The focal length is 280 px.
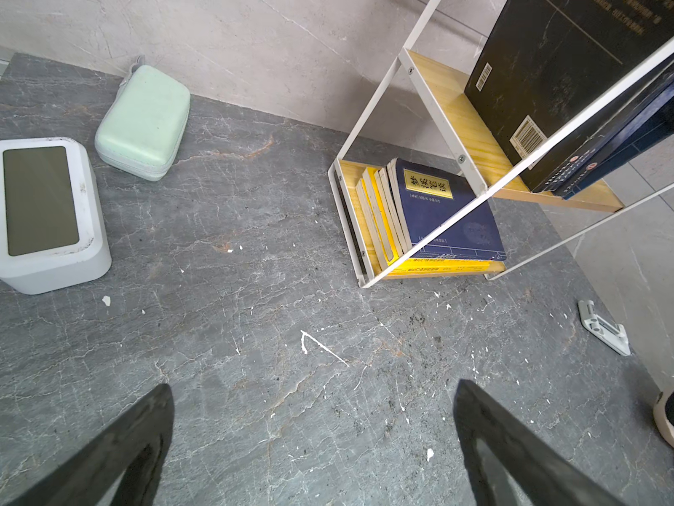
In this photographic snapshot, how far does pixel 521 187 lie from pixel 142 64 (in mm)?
520

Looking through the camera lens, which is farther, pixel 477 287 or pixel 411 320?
pixel 477 287

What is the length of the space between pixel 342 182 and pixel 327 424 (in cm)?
30.7

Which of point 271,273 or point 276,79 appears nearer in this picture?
point 271,273

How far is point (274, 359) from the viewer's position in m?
0.310

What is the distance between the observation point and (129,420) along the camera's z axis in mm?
75

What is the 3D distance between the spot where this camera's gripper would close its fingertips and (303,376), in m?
0.236

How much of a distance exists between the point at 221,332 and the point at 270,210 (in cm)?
17.3

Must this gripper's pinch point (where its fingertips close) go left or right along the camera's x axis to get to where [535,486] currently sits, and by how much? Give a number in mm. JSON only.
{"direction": "right", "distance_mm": 45}

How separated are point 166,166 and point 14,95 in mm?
201

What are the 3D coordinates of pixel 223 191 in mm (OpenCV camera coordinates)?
(-159, -80, 377)

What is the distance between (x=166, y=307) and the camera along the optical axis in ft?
0.926

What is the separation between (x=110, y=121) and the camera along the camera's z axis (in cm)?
29.1

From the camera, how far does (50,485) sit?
57 mm

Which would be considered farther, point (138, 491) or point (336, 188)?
point (336, 188)

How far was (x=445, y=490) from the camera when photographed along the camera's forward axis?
0.330 m

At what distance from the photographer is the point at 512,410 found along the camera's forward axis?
1.395ft

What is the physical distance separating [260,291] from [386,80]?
0.296 meters

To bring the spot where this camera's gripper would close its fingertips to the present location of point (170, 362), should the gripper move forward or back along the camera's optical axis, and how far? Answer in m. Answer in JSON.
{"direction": "forward", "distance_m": 0.168}

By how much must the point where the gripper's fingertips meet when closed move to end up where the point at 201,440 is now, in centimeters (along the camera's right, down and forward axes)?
(-11.3, 10.8, 15.3)

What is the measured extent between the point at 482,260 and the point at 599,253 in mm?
560

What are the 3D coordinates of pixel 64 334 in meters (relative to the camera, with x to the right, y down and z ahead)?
(-0.242, 0.068, 0.235)

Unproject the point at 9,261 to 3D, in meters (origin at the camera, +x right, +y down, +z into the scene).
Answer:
(-0.259, 0.007, 0.204)

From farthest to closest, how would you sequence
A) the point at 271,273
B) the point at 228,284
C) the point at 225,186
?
the point at 225,186
the point at 271,273
the point at 228,284

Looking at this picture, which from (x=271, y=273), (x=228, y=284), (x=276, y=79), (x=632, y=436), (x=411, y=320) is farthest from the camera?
(x=632, y=436)

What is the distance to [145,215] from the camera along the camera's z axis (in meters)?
0.313

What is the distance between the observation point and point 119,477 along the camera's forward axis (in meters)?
0.073
